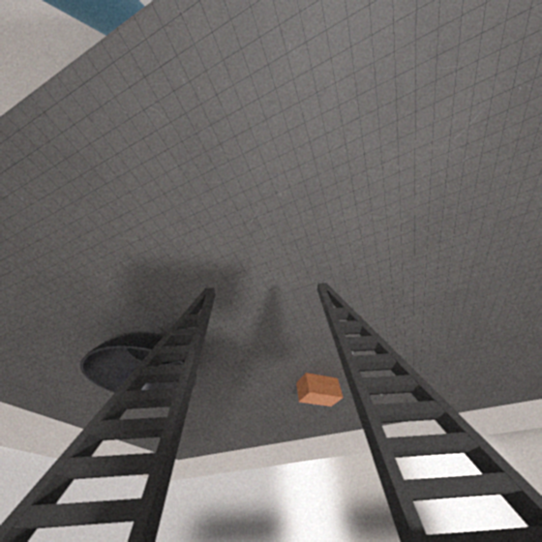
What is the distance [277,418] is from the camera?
1.434 ft

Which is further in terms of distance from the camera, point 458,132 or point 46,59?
point 46,59

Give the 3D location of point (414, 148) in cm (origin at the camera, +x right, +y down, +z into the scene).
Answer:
(10.1, -8.6, 14.2)

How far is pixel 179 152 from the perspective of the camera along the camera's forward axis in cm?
13.8

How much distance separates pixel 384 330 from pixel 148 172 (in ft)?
0.997

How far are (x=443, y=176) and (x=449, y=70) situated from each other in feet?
0.209

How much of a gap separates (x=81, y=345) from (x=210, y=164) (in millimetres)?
290

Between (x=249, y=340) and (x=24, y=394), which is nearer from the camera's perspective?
(x=249, y=340)

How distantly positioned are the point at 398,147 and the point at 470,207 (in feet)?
0.293

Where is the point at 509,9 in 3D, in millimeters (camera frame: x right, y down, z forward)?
(124, -136, 105)

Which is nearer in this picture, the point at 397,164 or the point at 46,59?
the point at 397,164

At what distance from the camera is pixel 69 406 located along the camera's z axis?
36.6cm

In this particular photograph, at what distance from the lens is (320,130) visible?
0.438 feet

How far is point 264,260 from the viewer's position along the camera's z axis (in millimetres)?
193

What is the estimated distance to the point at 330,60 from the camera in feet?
0.375

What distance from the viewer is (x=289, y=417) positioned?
43.6 cm

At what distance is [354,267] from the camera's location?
0.662 feet
